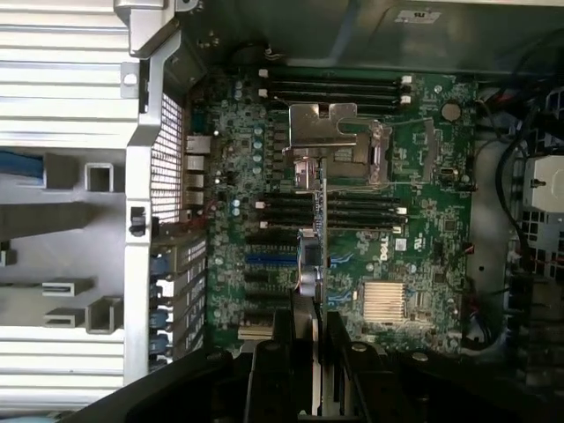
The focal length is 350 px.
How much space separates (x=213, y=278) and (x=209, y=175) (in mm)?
113

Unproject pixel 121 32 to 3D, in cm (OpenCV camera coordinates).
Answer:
(-18.0, -20.7, 38.7)

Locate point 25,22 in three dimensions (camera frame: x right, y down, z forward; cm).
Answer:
(-29.0, -21.9, 38.9)

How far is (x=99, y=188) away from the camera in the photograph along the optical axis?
364mm

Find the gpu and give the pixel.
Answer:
(321, 229)

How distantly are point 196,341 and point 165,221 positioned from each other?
0.132 meters

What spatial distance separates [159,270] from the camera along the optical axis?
10.18 inches

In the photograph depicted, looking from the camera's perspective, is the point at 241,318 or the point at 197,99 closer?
the point at 197,99

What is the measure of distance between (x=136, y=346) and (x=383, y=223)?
0.854 feet

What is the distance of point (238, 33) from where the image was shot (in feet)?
0.995

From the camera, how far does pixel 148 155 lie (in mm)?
224

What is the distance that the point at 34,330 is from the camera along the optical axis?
1.315ft

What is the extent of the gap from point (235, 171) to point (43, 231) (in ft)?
0.631

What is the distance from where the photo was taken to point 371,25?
0.276m

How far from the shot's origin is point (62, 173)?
37.2 cm

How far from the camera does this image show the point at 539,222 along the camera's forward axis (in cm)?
35.1

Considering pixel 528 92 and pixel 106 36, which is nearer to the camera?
pixel 528 92

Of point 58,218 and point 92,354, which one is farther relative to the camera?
point 92,354

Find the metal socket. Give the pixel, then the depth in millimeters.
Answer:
[357, 166], 369 millimeters
